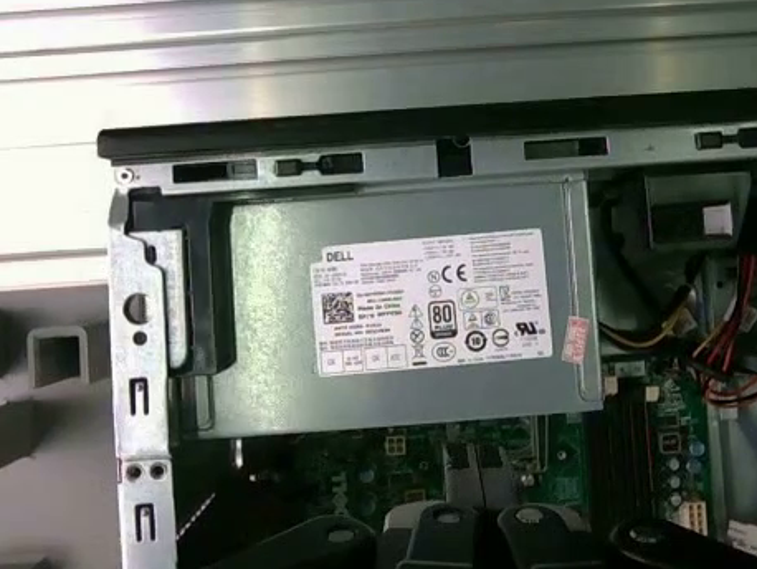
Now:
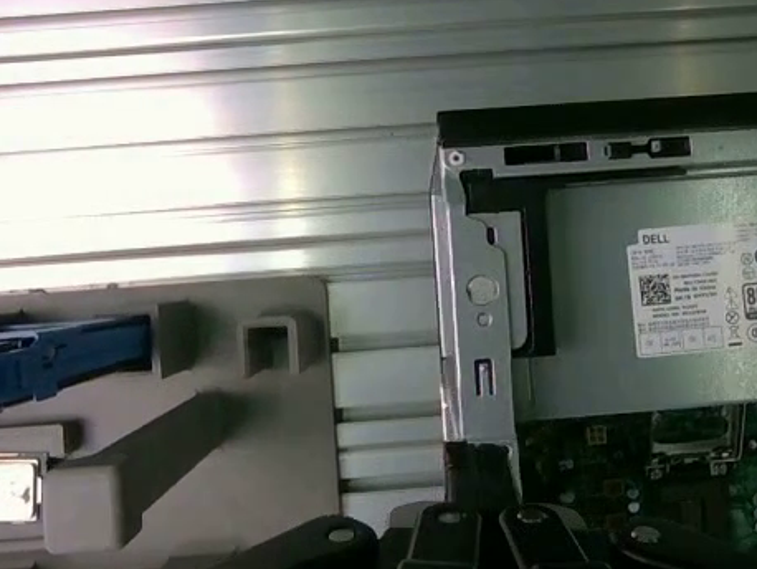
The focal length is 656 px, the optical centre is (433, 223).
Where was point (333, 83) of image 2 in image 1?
[150, 91]
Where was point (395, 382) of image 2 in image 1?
hidden
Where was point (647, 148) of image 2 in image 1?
[318, 164]
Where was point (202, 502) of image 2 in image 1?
[13, 510]
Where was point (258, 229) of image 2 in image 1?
[69, 238]
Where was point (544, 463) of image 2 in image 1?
[349, 474]
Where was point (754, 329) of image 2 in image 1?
[439, 349]
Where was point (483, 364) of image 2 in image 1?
[138, 383]
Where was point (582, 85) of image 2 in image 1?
[401, 91]
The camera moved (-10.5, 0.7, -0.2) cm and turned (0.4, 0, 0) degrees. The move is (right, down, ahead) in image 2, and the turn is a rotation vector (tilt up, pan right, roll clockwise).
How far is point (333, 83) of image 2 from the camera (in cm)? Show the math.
Match in image 1: (150, 91)
Lens distortion: small
Without the rotation = (150, 91) rotated by (-0.4, 0, 0) degrees = (150, 96)
Disparity in x = 150 - 333 = -183 px
Pixels from centre = 150 - 433 = -283 px
Depth = (focal length · move right - pixels from centre · move ahead) / disparity = (656 · (-10.5) - (-283) · (-0.2)) / (-183) = (-6888 - 56.6) / (-183) = -6944.6 / (-183) = 37.9 cm
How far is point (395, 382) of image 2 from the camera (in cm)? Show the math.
Match in image 1: hidden, so can't triangulate
Depth ≈ 37.0 cm
